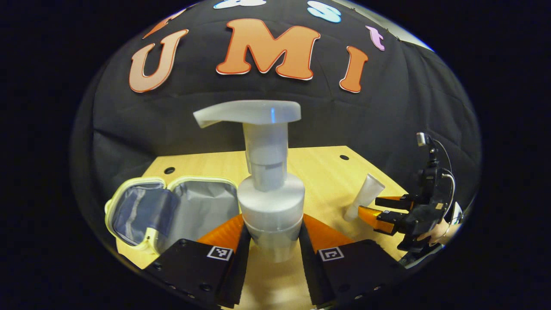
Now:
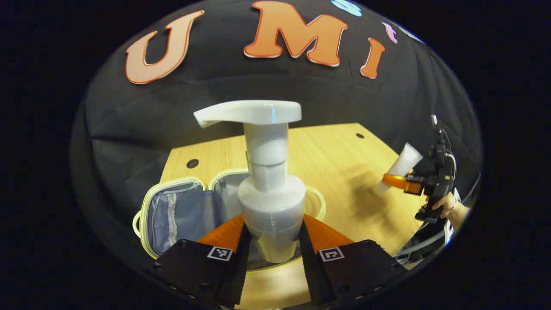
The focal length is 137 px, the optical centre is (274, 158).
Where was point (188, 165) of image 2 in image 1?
[166, 171]
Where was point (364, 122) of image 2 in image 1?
[350, 143]
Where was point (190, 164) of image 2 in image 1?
[167, 171]
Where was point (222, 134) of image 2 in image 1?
[203, 149]
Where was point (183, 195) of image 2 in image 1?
[150, 192]
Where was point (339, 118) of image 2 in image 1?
[320, 137]
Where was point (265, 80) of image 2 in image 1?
[236, 97]
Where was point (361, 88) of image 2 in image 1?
[342, 103]
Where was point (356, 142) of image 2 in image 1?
[339, 164]
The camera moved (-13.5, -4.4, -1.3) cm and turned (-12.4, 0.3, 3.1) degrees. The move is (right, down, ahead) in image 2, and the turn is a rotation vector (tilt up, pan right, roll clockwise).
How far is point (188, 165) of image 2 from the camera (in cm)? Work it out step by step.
Match in image 1: (166, 171)
Lens distortion: too large to triangulate
Depth by eye ~ 50.0 cm
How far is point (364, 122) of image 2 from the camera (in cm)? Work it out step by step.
Match in image 1: (350, 143)
Lens distortion: too large to triangulate
Depth by eye ~ 83.0 cm
